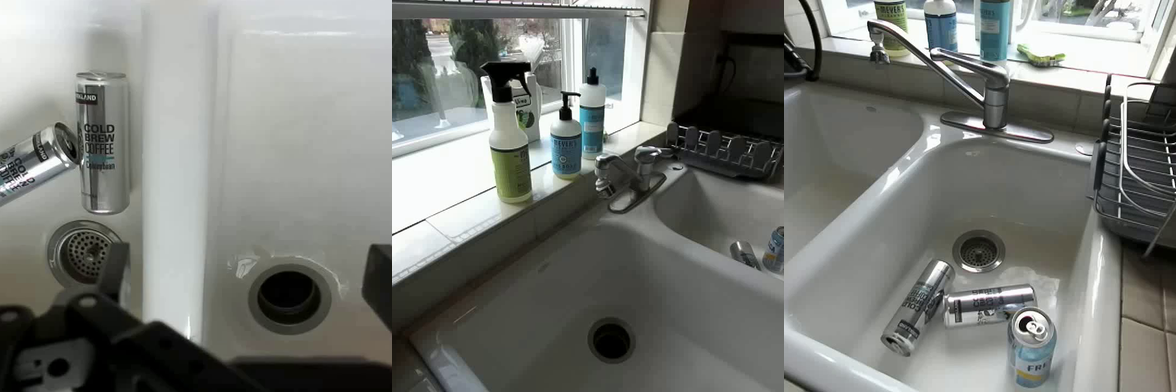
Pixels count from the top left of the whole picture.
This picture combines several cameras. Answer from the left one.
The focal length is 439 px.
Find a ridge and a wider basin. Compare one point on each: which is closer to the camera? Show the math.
Ridge: at (175, 175), depth ≈ 33.0 cm
Wider basin: at (375, 145), depth ≈ 54.0 cm
Compare the depths: 33.0 < 54.0
Answer: ridge
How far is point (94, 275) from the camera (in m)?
0.61
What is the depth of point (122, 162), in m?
0.49
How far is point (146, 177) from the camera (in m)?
0.34
